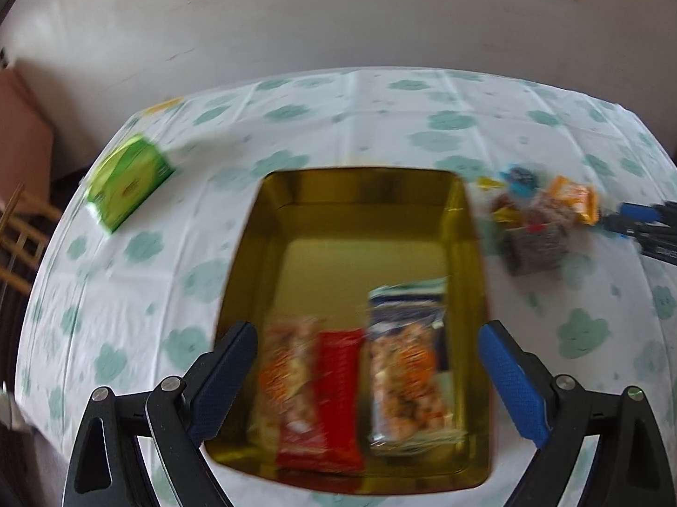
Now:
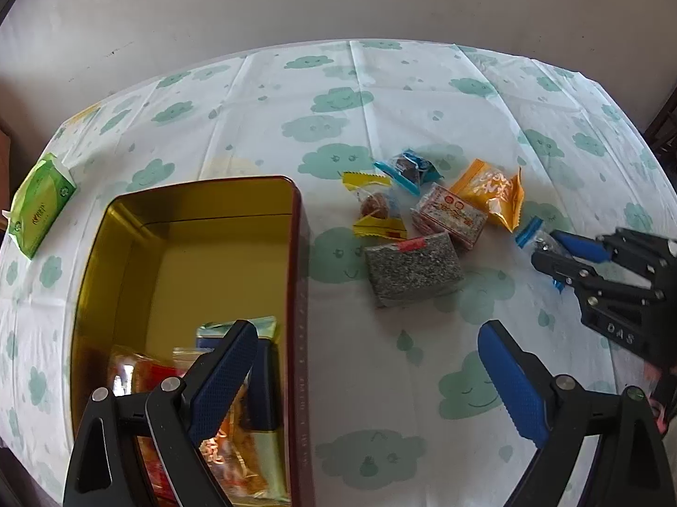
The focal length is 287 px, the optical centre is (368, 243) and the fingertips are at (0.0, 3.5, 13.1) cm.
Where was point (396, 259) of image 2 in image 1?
[530, 237]
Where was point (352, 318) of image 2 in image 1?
[496, 282]
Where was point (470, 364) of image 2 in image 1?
[574, 318]
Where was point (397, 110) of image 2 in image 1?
[494, 133]
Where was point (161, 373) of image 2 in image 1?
[334, 335]
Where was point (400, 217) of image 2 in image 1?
[522, 211]
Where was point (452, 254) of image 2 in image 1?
[560, 237]
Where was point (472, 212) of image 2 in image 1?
[566, 210]
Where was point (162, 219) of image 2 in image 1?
[310, 200]
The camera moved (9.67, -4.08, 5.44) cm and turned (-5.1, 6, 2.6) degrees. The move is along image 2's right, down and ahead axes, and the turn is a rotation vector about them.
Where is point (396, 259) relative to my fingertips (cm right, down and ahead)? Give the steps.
Match in image 1: (530, 237)
Lens distortion: too large to triangulate
Depth by eye ≈ 17.7 cm
Right of the camera = (x − centre x) × depth ÷ focal length = (396 − 368) × 17.7 ÷ 287 = 1.7 cm
Down from the camera = (y − centre y) × depth ÷ focal length = (259 − 243) × 17.7 ÷ 287 = 1.0 cm
From the fingertips = (right, down, depth) − fingertips = (1.7, 1.0, 17.7) − (0.0, 3.5, 13.1) = (1.7, -2.5, 4.6) cm
Would closing now pinch that exact spot? no
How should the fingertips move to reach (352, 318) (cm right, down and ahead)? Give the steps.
Match in image 1: (496, 282)
Lens distortion: too large to triangulate
Depth by eye ≈ 18.5 cm
Right of the camera ≈ -1.0 cm
Down from the camera ≈ 5.0 cm
From the fingertips = (right, down, depth) − fingertips = (-1.0, 5.0, 18.5) − (0.0, 3.5, 13.1) = (-1.0, 1.5, 5.4) cm
Would closing now pinch that exact spot? no
